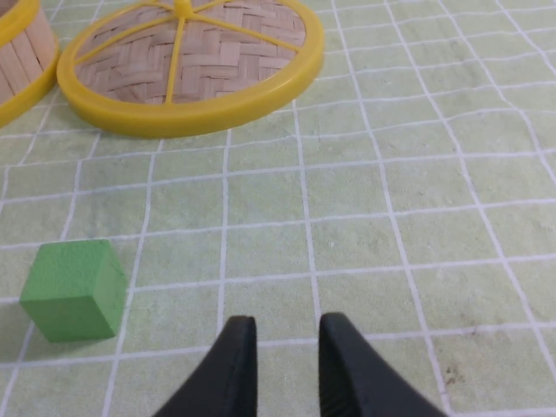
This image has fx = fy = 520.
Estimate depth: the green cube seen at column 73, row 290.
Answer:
234 millimetres.
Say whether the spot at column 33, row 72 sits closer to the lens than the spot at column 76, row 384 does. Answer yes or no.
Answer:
No.
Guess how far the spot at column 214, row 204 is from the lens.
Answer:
318 millimetres.
